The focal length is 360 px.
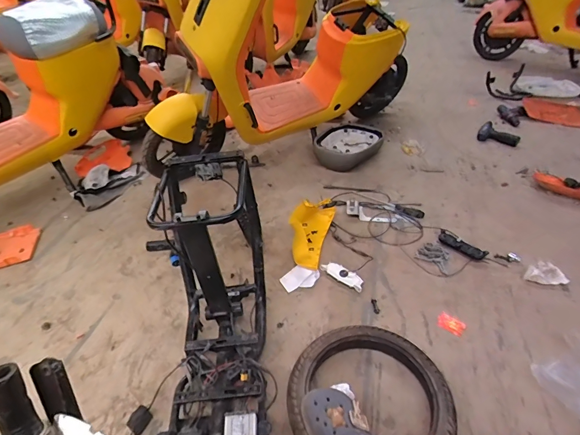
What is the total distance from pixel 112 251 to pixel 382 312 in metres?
0.952

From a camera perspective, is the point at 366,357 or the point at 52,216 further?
the point at 52,216

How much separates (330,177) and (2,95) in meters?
1.839

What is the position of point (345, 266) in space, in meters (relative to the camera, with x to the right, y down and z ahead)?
(0.187, 0.164, 1.188)

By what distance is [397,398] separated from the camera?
33.69 inches

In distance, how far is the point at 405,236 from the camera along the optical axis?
1.306m

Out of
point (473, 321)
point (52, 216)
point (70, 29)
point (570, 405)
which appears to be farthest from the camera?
point (52, 216)

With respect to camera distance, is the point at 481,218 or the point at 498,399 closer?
the point at 498,399

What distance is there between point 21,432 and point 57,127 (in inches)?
60.49

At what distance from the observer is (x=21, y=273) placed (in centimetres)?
121.6

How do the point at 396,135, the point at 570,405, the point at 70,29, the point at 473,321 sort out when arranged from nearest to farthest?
the point at 570,405
the point at 473,321
the point at 70,29
the point at 396,135

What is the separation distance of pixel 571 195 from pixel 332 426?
1517 millimetres

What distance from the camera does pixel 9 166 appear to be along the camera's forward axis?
135.7cm

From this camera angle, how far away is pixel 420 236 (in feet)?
4.304

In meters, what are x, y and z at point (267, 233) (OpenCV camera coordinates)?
(-0.084, 0.061, 1.342)

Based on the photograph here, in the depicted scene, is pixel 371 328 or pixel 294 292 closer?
pixel 371 328

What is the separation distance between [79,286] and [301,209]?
2.530ft

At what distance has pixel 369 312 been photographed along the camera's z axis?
1.051m

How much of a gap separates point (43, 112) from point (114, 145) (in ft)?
1.333

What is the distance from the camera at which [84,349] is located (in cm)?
99.0

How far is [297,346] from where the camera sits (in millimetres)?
969

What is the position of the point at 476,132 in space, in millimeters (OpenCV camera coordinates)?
(1063, -486, 2028)

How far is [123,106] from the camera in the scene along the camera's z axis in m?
1.700
